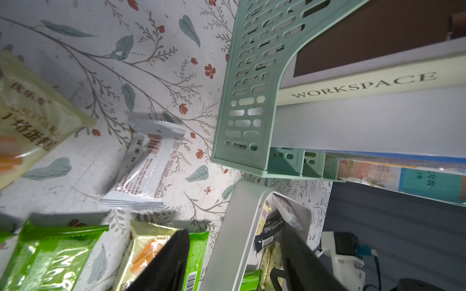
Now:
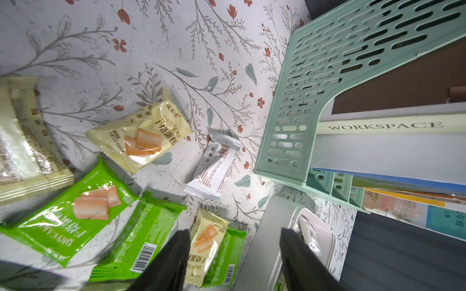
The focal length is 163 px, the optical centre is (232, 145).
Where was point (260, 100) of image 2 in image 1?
[208, 67]
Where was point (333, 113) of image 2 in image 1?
[295, 75]
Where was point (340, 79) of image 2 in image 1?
[303, 26]
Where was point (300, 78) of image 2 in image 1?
[256, 33]
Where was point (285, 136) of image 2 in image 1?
[242, 112]
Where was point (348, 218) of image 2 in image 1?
[326, 186]
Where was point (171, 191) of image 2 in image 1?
[82, 210]
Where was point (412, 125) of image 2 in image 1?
[395, 81]
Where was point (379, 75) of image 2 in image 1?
[352, 11]
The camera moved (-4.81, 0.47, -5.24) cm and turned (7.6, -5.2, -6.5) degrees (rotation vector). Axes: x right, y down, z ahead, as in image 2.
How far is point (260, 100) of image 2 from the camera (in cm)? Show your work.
Match in image 1: (208, 67)
Lens distortion: small, but non-square pixels can throw off triangulation
Estimated depth ≈ 27.2 cm
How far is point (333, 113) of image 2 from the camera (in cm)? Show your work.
Match in image 1: (295, 75)
Lens distortion: small
Corrected for the turn = (295, 75) rotated by (-7.6, 5.2, 6.5) degrees = (316, 105)
Parallax in x = 316 − 333 = -17 px
Pixels from centre = 316 − 232 = 84 px
Depth = (focal length × move right − pixels from centre × move ahead) ÷ parallax = (163 × (-4.81) − 84 × (-5.24)) ÷ (-17) = (-784.03 − (-440.16)) ÷ (-17) = -343.87 ÷ (-17) = 20.2 cm
